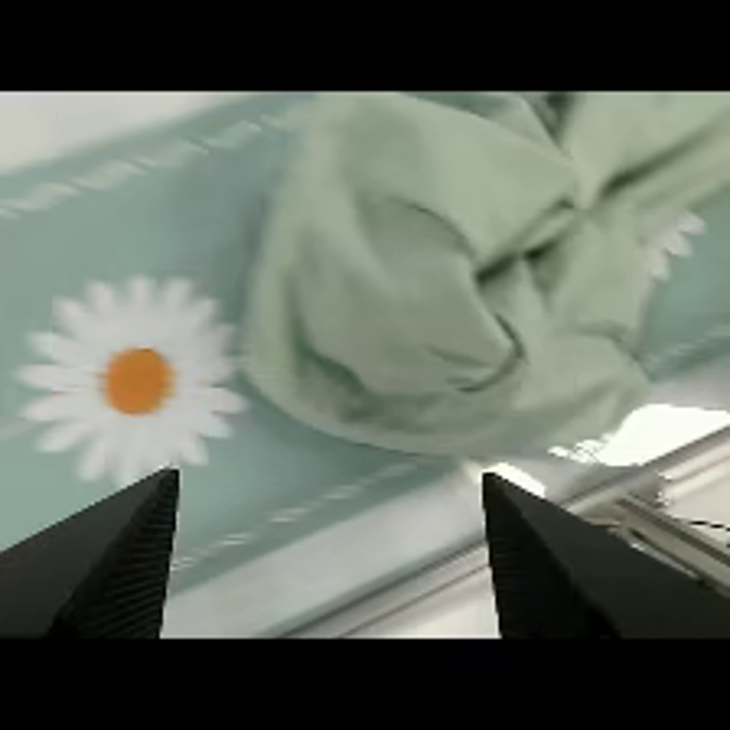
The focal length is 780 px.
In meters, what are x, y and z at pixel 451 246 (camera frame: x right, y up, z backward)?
(0.067, 0.079, -0.471)

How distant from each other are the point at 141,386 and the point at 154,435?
0.029 metres

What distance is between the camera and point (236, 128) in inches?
16.91

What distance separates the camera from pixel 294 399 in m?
0.457

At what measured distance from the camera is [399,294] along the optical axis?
1.530 ft

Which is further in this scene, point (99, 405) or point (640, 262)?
point (640, 262)

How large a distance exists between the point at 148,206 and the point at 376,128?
0.137 meters

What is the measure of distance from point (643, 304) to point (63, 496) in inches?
14.92

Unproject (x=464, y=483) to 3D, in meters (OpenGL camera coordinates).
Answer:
(0.079, -0.068, -0.498)

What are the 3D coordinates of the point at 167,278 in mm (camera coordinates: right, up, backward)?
(-94, 54, -429)

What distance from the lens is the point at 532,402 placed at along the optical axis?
50.2 cm

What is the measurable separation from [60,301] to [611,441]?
0.357m

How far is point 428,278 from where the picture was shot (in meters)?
0.470

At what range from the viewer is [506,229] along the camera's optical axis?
0.473 meters

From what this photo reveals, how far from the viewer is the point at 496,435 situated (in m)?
0.499

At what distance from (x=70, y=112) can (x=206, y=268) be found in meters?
0.106

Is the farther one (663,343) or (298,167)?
(663,343)

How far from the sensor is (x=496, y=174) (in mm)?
471

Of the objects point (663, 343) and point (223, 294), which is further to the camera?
point (663, 343)

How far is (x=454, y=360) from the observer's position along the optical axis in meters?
0.482

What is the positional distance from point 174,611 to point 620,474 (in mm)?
304
